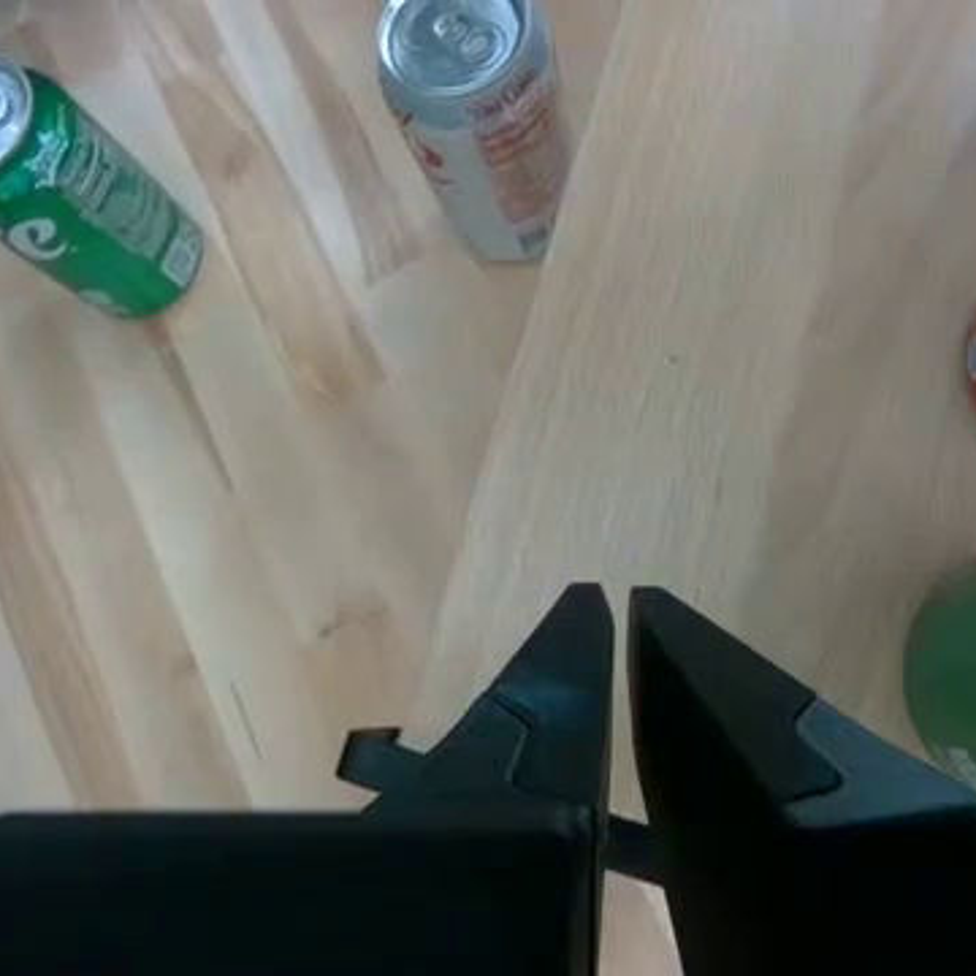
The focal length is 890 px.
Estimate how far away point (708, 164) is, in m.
0.25
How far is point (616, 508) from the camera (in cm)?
23.4
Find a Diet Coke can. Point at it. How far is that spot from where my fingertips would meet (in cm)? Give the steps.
Where the fingertips would meet: at (636, 629), depth ≈ 10.9 cm
Diet Coke can: at (467, 63), depth ≈ 30.2 cm
Ahead = object depth - fingertip depth = 30.2 - 10.9 = 19.3 cm
Right of the fingertips ≈ -3.9 cm
Down from the fingertips ≈ -16.1 cm
Total distance = √(ahead² + right² + down²) = √(19.3² + (-3.9)² + (-16.1)²) = 25.4 cm
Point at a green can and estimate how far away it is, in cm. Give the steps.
Pixel: (17, 158)
Edges: (10, 246), (94, 123)
Apparent size = √((94 - 10)² + (246 - 123)²) = 149 px
Physical size ≈ 5.9 cm
Depth = focal length · physical size / apparent size = 890 · 5.9 / 149 = 35.2 cm
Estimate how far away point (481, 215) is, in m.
0.37
